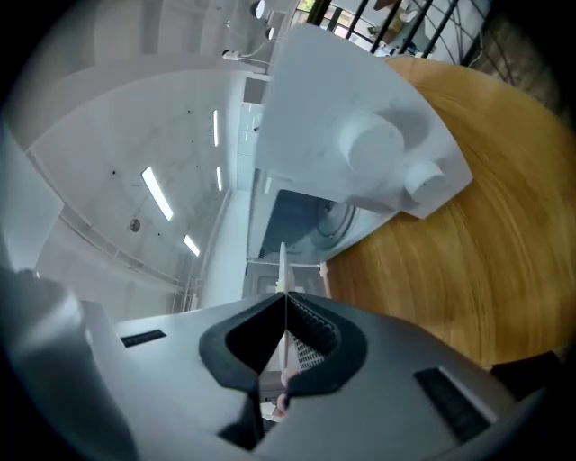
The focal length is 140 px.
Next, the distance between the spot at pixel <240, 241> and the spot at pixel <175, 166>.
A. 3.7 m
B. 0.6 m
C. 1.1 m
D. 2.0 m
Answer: A.
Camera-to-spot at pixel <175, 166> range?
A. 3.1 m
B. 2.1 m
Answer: A.
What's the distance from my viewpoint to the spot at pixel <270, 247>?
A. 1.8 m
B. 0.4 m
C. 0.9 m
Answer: B.
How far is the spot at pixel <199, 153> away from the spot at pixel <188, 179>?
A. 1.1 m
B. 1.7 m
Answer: A.
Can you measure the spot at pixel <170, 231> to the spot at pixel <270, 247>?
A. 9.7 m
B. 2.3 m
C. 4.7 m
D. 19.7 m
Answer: C.
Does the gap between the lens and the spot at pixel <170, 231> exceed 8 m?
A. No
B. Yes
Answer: A.
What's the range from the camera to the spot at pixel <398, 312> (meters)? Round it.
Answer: 0.2 m.
